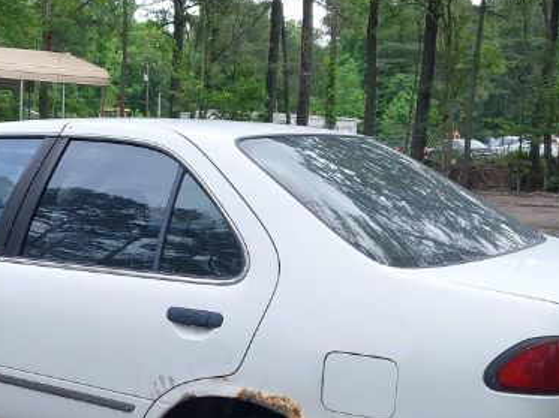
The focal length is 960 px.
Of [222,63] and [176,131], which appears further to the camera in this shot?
[222,63]

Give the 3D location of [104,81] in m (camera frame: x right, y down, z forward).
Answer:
(-5.29, -3.85, 28.94)

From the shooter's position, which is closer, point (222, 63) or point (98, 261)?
point (98, 261)

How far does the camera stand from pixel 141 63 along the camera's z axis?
49447 mm

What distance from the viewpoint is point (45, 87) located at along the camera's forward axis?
31635 mm

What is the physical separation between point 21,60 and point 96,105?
16156 millimetres

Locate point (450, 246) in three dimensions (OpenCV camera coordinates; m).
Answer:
(0.57, 0.13, 3.37)

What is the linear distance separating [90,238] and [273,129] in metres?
0.84

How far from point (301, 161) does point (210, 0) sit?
2612cm

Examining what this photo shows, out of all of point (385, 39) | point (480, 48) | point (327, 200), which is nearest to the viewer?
point (327, 200)

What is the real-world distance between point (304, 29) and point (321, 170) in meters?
28.2

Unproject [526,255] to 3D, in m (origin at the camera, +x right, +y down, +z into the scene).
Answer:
(0.86, 0.17, 3.52)

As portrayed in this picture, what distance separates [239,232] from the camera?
3.16 m

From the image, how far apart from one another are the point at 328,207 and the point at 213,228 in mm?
388

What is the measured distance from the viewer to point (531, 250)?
11.9 ft

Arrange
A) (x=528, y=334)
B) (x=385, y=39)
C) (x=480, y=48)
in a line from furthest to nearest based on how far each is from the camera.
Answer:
(x=385, y=39), (x=480, y=48), (x=528, y=334)

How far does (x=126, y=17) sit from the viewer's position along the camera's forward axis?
1191 inches

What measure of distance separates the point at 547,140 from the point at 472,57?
287cm

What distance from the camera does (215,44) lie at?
29423 mm

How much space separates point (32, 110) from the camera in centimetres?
3737

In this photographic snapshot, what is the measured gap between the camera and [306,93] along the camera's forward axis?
3149 cm

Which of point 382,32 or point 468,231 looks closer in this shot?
point 468,231

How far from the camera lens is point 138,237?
338cm
